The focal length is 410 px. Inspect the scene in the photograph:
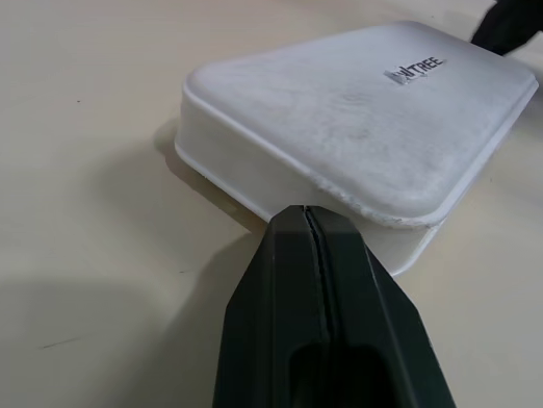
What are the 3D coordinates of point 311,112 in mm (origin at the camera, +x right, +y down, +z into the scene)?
(12, -26, 118)

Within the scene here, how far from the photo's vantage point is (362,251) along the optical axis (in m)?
0.07

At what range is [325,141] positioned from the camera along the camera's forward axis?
10.9cm

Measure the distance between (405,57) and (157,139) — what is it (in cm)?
11.2

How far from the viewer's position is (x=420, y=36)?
0.21m

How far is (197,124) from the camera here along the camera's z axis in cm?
11.8

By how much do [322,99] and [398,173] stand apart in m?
0.04

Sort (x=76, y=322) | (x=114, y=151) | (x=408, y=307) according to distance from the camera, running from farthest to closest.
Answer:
(x=114, y=151) → (x=76, y=322) → (x=408, y=307)

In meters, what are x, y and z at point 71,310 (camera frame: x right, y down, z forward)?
(-0.045, 0.024, 0.093)

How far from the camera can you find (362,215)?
0.10 m

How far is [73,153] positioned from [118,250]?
0.144ft

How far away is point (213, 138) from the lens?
116 millimetres

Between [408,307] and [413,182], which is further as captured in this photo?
[413,182]

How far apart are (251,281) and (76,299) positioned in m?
0.05

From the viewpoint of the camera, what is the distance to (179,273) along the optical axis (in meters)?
0.11

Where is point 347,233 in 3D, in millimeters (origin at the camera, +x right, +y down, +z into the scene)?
(14, 6, 77)

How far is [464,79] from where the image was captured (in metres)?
0.17

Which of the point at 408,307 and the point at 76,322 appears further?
the point at 76,322

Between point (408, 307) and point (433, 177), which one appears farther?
point (433, 177)

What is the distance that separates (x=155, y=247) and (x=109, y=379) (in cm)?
3.5

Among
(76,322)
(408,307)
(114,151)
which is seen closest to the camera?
(408,307)

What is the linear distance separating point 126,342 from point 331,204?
0.06m

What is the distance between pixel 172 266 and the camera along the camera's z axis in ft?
0.35
